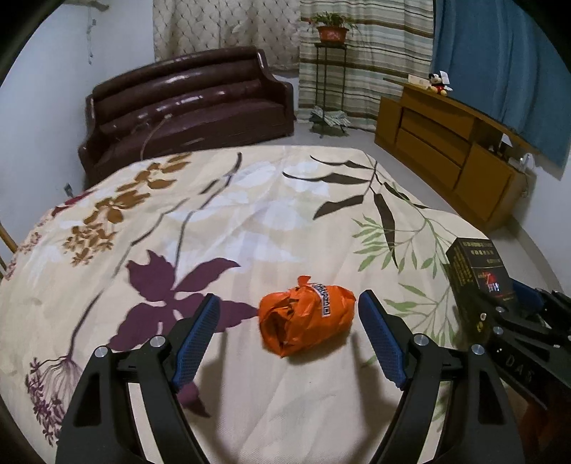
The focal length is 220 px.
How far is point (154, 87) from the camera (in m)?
1.362
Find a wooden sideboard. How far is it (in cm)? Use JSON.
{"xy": [453, 150], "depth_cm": 101.9}
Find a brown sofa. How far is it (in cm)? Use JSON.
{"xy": [186, 114], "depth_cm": 154.4}
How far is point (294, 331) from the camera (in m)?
0.104
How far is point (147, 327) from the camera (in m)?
0.126
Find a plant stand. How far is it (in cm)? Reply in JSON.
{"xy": [324, 71], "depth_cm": 164.2}
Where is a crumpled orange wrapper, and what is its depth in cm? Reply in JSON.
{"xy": [307, 317], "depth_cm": 10.3}
